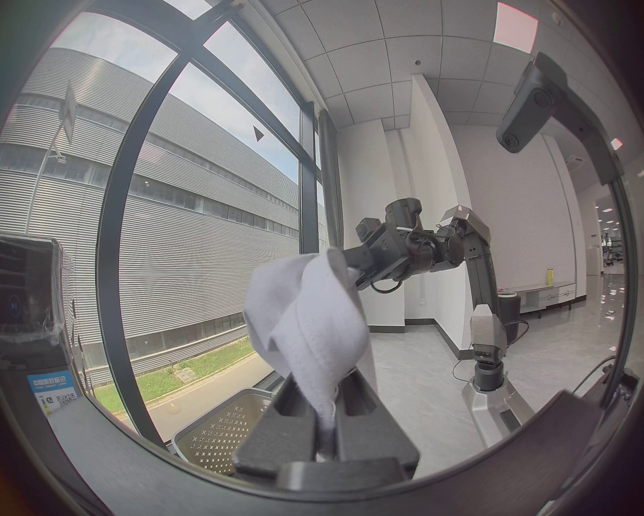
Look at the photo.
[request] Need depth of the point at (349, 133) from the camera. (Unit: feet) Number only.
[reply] 6.9
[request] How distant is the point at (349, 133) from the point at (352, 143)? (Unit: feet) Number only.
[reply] 0.7
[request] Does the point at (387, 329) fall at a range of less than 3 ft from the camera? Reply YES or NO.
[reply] NO
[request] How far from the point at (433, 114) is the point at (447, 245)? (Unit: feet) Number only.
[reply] 6.3
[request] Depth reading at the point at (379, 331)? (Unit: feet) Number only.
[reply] 6.1
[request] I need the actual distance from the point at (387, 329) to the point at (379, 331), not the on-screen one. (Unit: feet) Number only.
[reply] 0.3
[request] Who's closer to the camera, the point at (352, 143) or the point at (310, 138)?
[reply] point at (310, 138)
